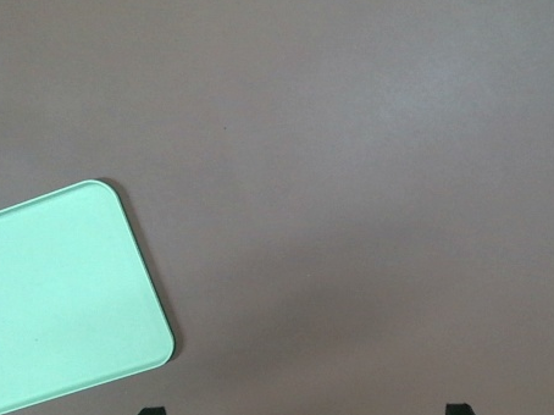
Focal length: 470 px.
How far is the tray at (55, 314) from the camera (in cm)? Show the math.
True span ~ 26.8 cm
Edge pixels: (6, 209), (63, 394)
Apparent span = sqrt((63 - 6)**2 + (394 - 209)**2) = 194 px
Distance = focal length * true span / apparent span = 470 * 26.8 / 194 = 64.9 cm
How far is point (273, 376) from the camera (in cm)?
64.6
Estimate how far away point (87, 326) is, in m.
0.644
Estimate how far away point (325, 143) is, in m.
0.592
